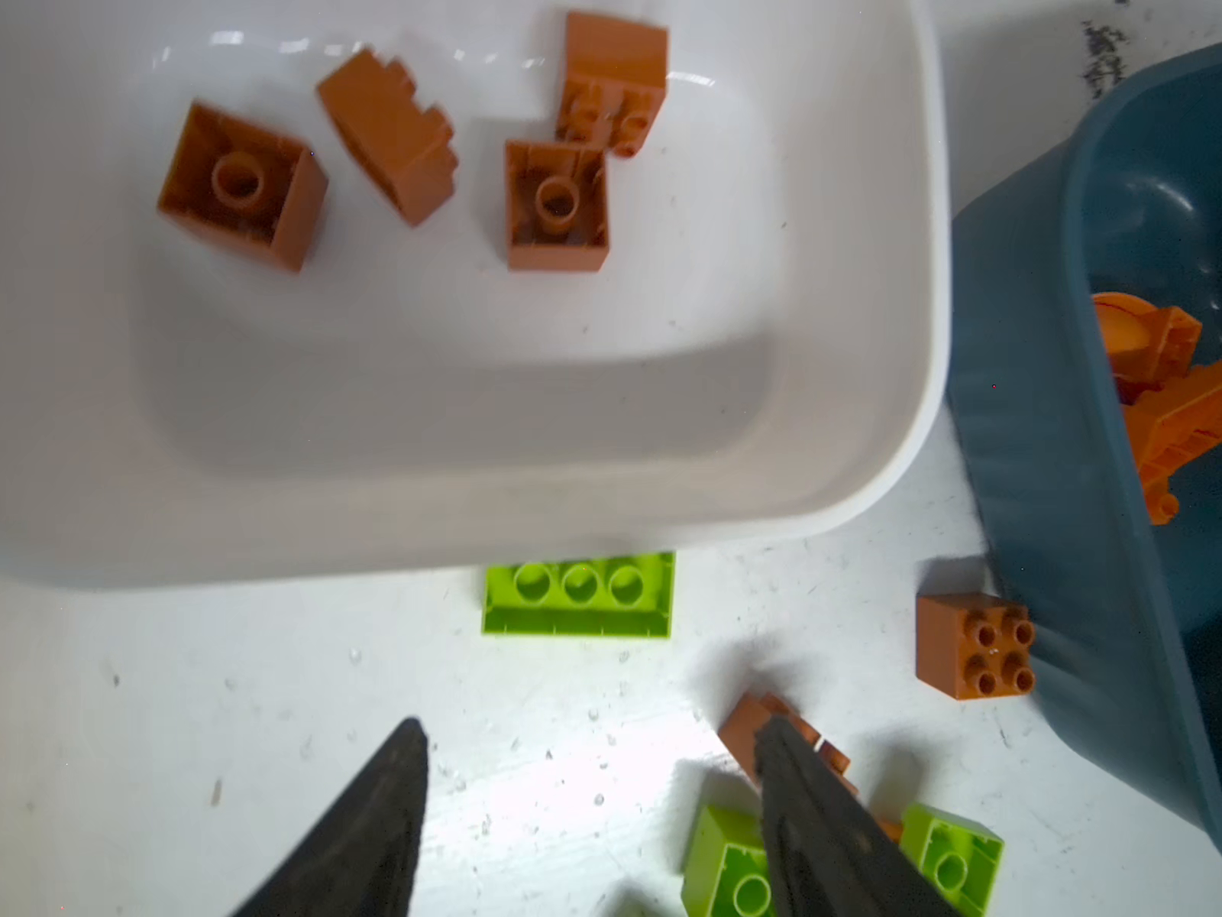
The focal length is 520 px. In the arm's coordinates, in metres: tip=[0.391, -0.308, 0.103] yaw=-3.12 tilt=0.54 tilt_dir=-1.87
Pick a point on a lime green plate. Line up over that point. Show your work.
Lime green plate: pixel (578, 594)
Where the gripper would land: (540, 621)
Error right in the image ≈ 0.013 m
Error up in the image ≈ 0.008 m
Image right, in the arm's axes = (cos(yaw), sin(yaw)) = (cos(-3.12), sin(-3.12)) = (-1.000, -0.022)
Image up, in the arm's axes = (-sin(yaw), cos(yaw)) = (0.022, -1.000)
Move = error right * image right + error up * image up = 0.013 * (-1.000, -0.022) + 0.008 * (0.022, -1.000) = (-0.013, -0.008) m
Target = tip + move = (0.391, -0.308) + (-0.013, -0.008) = (0.378, -0.316) m
Length of the move = sqrt((-0.013)^2 + (-0.008)^2) = 0.015 m
Lined up before moving (within 0.02 m)? 0.015 < 0.02, so yes
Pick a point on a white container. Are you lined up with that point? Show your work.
White container: pixel (891, 398)
Where the gripper would land: (540, 621)
Error right in the image ≈ 0.091 m
Error up in the image ≈ 0.065 m
Image right, in the arm's axes = (cos(yaw), sin(yaw)) = (cos(-3.12), sin(-3.12)) = (-1.000, -0.022)
Image up, in the arm's axes = (-sin(yaw), cos(yaw)) = (0.022, -1.000)
Move = error right * image right + error up * image up = 0.091 * (-1.000, -0.022) + 0.065 * (0.022, -1.000) = (-0.090, -0.067) m
Target = tip + move = (0.391, -0.308) + (-0.090, -0.067) = (0.301, -0.375) m
Length of the move = sqrt((-0.090)^2 + (-0.067)^2) = 0.112 m
Lined up (within 0.02 m)? 0.112 >= 0.02, so no
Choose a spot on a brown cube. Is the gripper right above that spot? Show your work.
Brown cube: pixel (971, 643)
Where the gripper would land: (540, 621)
Error right in the image ≈ 0.155 m
Error up in the image ≈ -0.012 m
Image right, in the arm's axes = (cos(yaw), sin(yaw)) = (cos(-3.12), sin(-3.12)) = (-1.000, -0.022)
Image up, in the arm's axes = (-sin(yaw), cos(yaw)) = (0.022, -1.000)
Move = error right * image right + error up * image up = 0.155 * (-1.000, -0.022) + (-0.012) * (0.022, -1.000) = (-0.155, 0.009) m
Target = tip + move = (0.391, -0.308) + (-0.155, 0.009) = (0.236, -0.299) m
Length of the move = sqrt((-0.155)^2 + 0.009^2) = 0.155 m
Lined up (within 0.02 m)? 0.155 >= 0.02, so no
